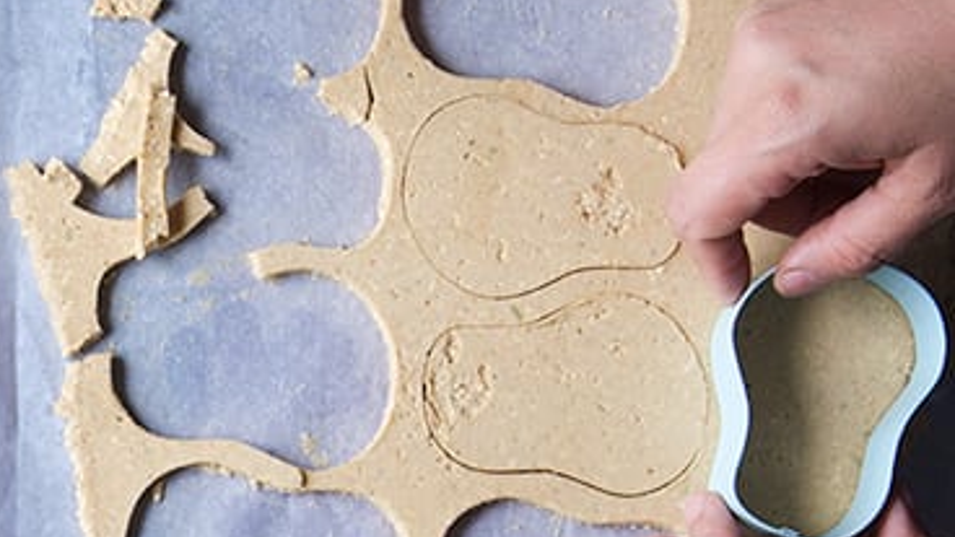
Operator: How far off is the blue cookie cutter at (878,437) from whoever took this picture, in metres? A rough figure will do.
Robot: 0.63 metres
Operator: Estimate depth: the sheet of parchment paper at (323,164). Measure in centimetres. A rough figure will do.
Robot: 65 centimetres
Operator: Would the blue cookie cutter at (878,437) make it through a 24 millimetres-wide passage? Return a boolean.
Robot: false
